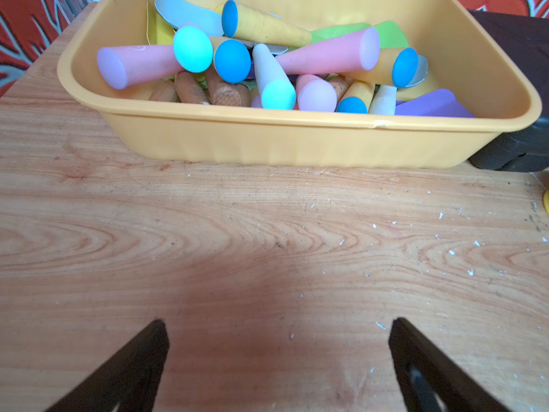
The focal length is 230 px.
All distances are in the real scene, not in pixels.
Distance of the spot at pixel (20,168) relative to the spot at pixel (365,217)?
29.2 cm
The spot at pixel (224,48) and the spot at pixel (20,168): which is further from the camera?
The spot at pixel (20,168)
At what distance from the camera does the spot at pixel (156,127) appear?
15.0 cm
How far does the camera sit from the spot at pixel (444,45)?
24.7 cm
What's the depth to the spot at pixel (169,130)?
15.2 cm
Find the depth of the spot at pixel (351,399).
13.7 cm
